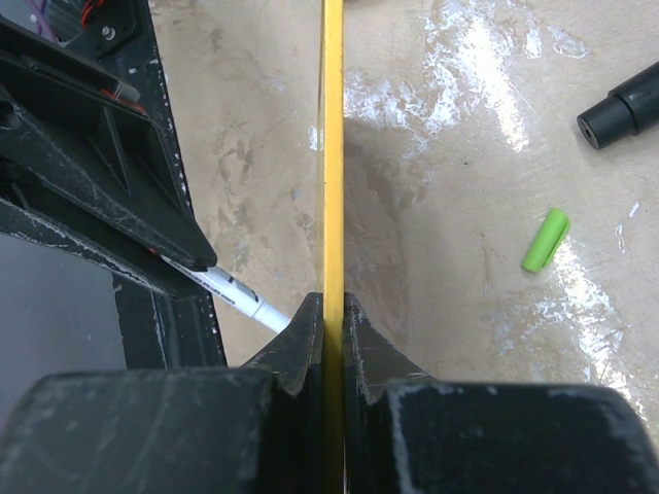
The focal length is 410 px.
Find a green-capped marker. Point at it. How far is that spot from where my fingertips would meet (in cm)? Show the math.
Where the fingertips would meet: at (333, 302), depth: about 14.9 cm
Green-capped marker: at (554, 228), depth: about 25.3 cm
Forward = object depth - fingertip depth = 25.3 - 14.9 = 10.4 cm
Right of the fingertips: about 13.8 cm
Down from the fingertips: about -3.3 cm
Straight-line distance = sqrt(forward^2 + right^2 + down^2) = sqrt(10.4^2 + 13.8^2 + (-3.3)^2) = 17.6 cm
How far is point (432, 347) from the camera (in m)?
0.285
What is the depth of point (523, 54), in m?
0.274
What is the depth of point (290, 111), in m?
0.347
